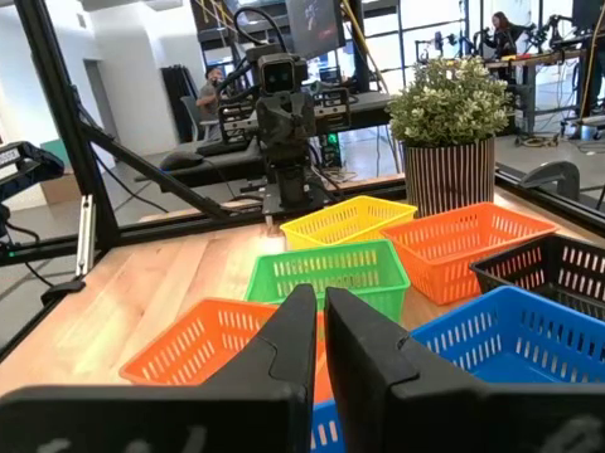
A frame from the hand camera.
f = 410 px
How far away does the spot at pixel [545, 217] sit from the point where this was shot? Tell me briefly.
It's roughly 57.9 centimeters from the lens.
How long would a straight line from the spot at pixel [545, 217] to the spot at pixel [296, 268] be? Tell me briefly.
About 37.7 centimeters.
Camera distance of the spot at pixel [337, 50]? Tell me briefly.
Maybe 102.8 centimeters.
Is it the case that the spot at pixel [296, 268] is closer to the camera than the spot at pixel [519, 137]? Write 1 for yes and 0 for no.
1
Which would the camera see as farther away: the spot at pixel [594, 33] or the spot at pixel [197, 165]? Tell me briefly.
The spot at pixel [594, 33] is further.
